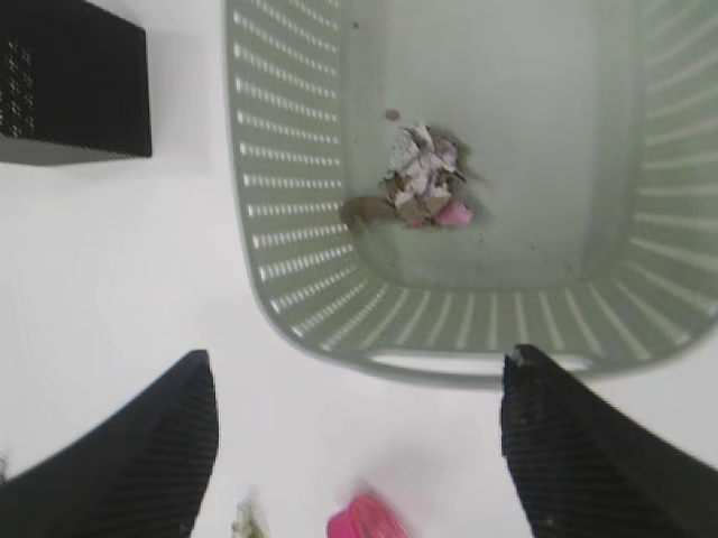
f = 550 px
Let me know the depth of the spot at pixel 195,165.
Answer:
roughly 28.9 centimeters
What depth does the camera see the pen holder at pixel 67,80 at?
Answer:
roughly 24.1 centimeters
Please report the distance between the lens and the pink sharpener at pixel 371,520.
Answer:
roughly 25.8 centimeters
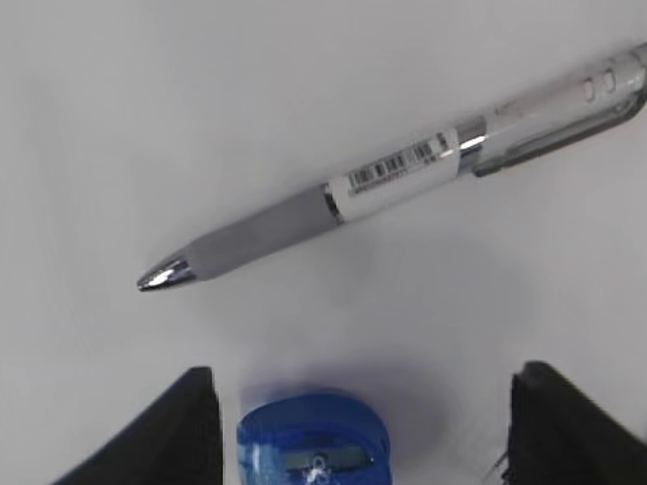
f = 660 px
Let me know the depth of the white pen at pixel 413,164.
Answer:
roughly 15.8 centimeters
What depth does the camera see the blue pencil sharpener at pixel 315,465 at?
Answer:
roughly 16.9 centimeters
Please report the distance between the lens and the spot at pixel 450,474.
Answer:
roughly 18.9 centimeters
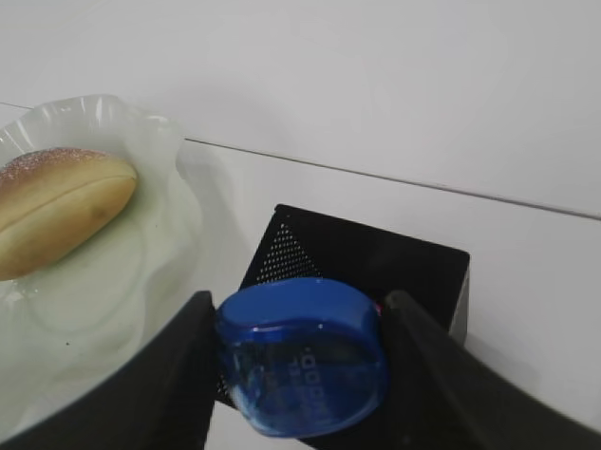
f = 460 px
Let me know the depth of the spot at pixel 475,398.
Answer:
roughly 7.3 centimeters
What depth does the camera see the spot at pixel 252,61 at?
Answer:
roughly 37.5 centimeters
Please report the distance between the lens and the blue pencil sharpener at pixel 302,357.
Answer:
roughly 10.7 centimeters
